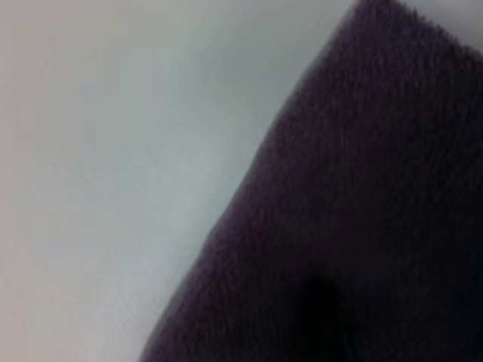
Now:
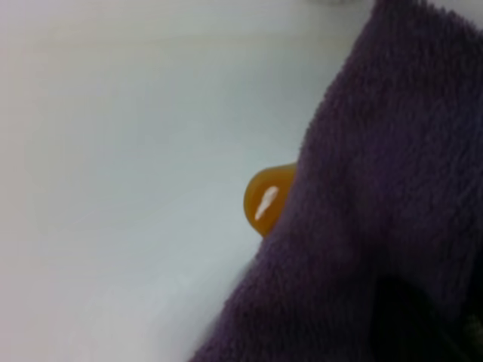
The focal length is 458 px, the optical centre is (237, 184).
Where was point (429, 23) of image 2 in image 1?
moved
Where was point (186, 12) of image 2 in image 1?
out of view
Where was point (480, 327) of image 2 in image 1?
on the gripper
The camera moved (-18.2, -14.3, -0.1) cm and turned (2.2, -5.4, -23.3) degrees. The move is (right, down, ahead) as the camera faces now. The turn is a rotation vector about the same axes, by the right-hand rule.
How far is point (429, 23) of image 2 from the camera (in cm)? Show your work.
Match in image 1: it moved, so can't triangulate
Depth by eye: about 11.4 cm
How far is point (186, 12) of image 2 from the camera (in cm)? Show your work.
Match in image 1: out of view, so can't triangulate
Depth by eye: about 12.9 cm
